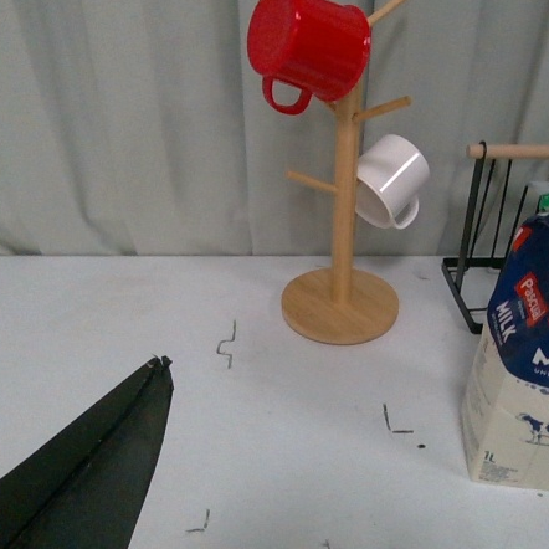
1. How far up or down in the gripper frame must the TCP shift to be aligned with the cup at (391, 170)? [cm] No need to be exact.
down 9 centimetres
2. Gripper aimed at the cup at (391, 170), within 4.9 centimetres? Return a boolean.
false
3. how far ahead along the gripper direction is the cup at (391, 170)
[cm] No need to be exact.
about 37 centimetres
